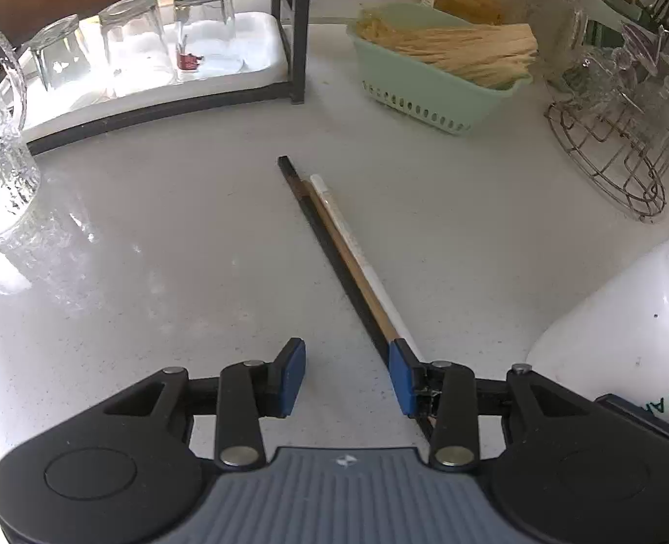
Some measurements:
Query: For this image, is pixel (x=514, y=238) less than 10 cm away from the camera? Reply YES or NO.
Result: NO
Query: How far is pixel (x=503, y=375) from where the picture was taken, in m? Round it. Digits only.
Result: 0.18
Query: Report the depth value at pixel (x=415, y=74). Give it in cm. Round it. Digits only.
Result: 22
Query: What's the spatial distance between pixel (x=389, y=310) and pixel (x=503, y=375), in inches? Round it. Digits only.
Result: 3
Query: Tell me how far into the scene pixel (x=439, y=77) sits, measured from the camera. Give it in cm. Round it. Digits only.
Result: 21
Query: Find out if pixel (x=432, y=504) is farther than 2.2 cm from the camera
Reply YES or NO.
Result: YES
